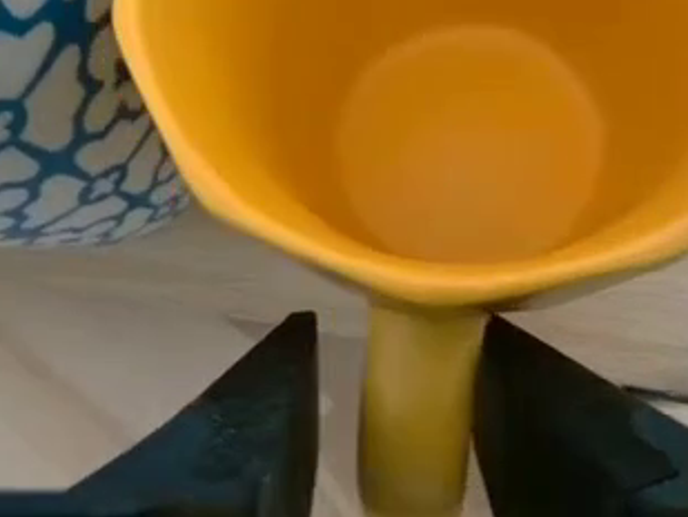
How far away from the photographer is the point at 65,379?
0.23 m

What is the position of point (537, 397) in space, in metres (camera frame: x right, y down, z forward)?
(0.021, 0.015, 0.080)

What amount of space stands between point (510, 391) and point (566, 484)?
0.01 meters

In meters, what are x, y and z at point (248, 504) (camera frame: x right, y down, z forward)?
(-0.008, 0.019, 0.058)

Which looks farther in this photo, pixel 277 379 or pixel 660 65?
pixel 660 65

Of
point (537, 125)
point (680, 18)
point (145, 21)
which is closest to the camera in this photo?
point (145, 21)

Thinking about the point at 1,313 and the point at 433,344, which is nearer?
the point at 433,344

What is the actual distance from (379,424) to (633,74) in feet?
0.23

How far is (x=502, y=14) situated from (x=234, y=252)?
0.13 m

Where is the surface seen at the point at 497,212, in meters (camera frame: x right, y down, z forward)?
(0.027, -0.008, 0.127)

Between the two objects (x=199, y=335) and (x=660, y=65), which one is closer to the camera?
(x=660, y=65)

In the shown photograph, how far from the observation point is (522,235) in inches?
4.91

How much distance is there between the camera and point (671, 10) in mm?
105

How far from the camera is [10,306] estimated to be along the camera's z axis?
9.56 inches

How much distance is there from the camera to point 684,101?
0.349 feet

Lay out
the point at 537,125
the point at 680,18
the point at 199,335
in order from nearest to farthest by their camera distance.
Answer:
the point at 680,18
the point at 537,125
the point at 199,335

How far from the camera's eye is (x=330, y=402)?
17.7 cm

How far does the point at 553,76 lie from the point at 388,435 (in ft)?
0.24

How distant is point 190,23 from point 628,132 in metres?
0.07

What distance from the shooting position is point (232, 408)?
7.3 centimetres

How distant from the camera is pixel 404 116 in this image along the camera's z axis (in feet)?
0.44

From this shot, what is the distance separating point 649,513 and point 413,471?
44mm

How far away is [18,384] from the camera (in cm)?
23.7
